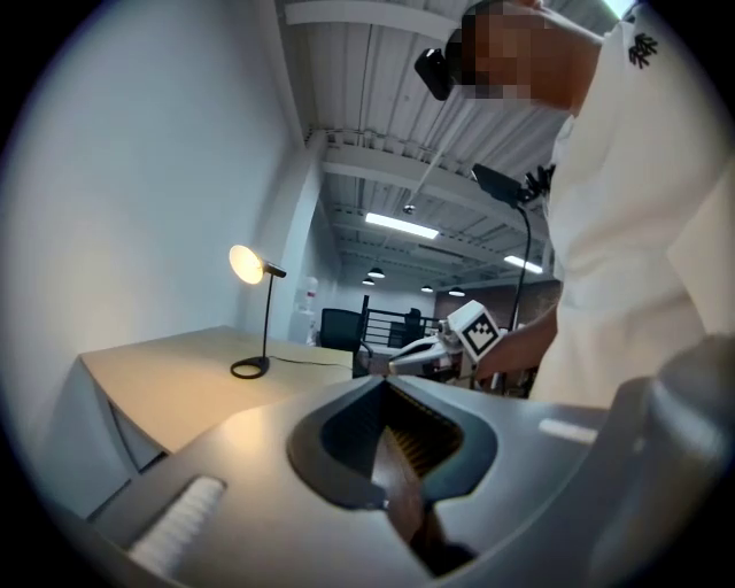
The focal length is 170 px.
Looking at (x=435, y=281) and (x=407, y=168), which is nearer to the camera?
(x=407, y=168)

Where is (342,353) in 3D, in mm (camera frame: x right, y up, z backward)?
(-175, -397, -1090)

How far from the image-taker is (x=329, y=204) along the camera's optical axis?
9.838ft

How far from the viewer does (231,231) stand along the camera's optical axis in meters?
0.955

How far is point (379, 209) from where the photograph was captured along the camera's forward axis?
10.258ft

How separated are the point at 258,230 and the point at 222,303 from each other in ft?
2.198

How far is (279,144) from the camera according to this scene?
1123 millimetres

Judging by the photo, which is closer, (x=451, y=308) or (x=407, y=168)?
(x=407, y=168)

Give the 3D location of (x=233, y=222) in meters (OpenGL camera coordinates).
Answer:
(-0.919, 0.477, -0.951)

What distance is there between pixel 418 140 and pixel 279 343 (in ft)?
7.543

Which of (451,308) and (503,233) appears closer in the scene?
(503,233)

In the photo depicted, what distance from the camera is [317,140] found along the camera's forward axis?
56.44 inches

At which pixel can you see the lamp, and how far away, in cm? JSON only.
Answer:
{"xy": [246, 264], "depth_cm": 51.7}

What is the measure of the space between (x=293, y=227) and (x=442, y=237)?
332.2cm

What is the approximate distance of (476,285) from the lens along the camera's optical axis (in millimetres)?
4555

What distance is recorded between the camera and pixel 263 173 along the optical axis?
3.576 ft

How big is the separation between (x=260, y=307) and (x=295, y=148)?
1.611 metres

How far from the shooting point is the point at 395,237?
367.0cm
